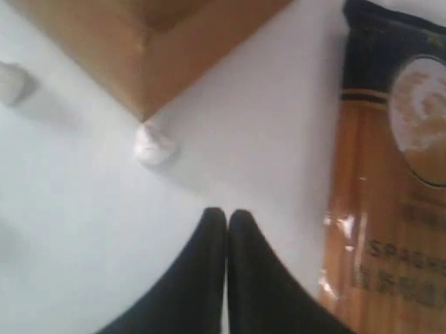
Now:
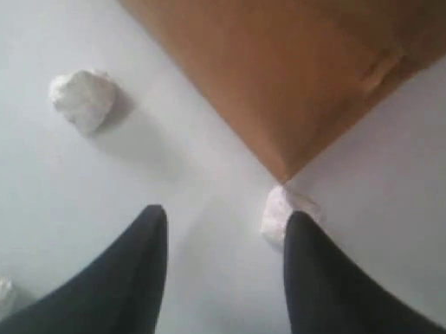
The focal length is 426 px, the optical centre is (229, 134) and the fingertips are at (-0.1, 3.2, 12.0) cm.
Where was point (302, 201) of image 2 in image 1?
[160, 134]
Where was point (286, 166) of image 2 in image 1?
[138, 108]
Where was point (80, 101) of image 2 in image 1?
[0, 82]
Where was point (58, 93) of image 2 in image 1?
out of view
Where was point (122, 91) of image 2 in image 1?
[30, 74]
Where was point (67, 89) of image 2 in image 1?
out of view
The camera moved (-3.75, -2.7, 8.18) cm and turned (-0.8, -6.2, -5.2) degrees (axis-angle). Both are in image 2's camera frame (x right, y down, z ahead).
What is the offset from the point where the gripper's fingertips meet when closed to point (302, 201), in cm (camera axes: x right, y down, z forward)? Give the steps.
Match in image 1: (160, 134)
Lens distortion: small
With the camera's turn undone = (160, 134) rotated by (0.8, 6.2, 5.2) degrees = (207, 124)
Disparity in x = 207 - 302 = -95 px
Pixels from centre = 207 - 229 = -22 px
Depth = (focal length * move right - pixels from centre * move ahead) / disparity = (426 * (-3.75) - (-22) * 8.18) / (-95) = (-1597.5 - (-179.96)) / (-95) = -1417.54 / (-95) = 14.9 cm
Right of the camera = (x - centre x) * depth / focal length = (302 - 229) * 14.9 / 426 = 2.6 cm
Down from the camera = (y - centre y) * depth / focal length = (201 - 134) * 14.9 / 426 = 2.3 cm
From the fingertips = (right, down, depth) - fingertips = (2.6, 2.3, 14.9) - (-0.1, 3.2, 12.0) = (2.7, -0.9, 2.9) cm
Between the fingers? no
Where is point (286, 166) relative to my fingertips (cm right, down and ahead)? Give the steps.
Match in image 1: (138, 108)
Lens distortion: small
With the camera's turn undone = (138, 108) rotated by (0.8, 6.2, 5.2) degrees = (188, 97)
Disparity in x = 188 - 286 = -98 px
Pixels from centre = 188 - 229 = -41 px
Depth = (focal length * move right - pixels from centre * move ahead) / disparity = (426 * (-3.75) - (-41) * 8.18) / (-98) = (-1597.5 - (-335.38)) / (-98) = -1262.12 / (-98) = 12.9 cm
Right of the camera = (x - centre x) * depth / focal length = (286 - 229) * 12.9 / 426 = 1.7 cm
Down from the camera = (y - centre y) * depth / focal length = (166 - 134) * 12.9 / 426 = 1.0 cm
From the fingertips = (right, down, depth) - fingertips = (1.7, 1.0, 12.9) - (-0.1, 3.2, 12.0) = (1.8, -2.2, 0.9) cm
Between the fingers? no
